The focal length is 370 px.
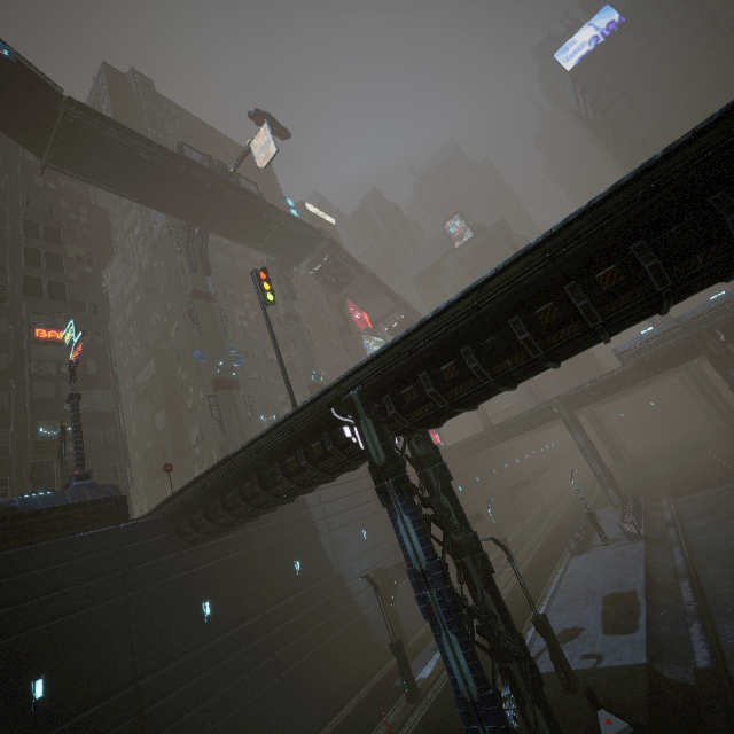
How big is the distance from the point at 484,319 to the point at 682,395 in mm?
91112

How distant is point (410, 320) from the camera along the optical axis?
5356 cm

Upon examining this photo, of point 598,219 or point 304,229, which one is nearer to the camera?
point 598,219

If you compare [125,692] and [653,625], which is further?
[653,625]

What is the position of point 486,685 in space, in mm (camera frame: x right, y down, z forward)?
(2906, 7717, 8898)

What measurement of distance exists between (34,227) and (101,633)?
107 feet

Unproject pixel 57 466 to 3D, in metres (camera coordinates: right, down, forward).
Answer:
(-19.92, 6.39, 23.66)

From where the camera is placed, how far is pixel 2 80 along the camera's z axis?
2292 cm

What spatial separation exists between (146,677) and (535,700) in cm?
1451

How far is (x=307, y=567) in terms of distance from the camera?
22188 millimetres

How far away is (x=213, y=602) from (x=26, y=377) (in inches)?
784

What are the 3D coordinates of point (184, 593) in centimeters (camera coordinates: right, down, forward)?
(-833, 1032, 1672)

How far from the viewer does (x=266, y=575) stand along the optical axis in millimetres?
20078

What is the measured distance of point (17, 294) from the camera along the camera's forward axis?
2792 centimetres

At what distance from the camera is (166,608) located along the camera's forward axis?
1609 centimetres

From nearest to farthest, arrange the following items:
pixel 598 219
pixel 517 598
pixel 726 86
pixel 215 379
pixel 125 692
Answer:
pixel 598 219 → pixel 125 692 → pixel 517 598 → pixel 215 379 → pixel 726 86

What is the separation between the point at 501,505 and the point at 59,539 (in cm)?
4474

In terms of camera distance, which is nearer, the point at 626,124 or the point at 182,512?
the point at 182,512

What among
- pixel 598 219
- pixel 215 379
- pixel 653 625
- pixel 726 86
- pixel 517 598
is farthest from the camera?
pixel 726 86

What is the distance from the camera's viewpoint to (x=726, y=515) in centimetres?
2709

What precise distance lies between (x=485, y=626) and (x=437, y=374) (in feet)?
22.9

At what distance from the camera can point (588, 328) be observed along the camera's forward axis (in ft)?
27.1

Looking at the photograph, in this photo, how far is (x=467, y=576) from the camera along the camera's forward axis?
11820 mm
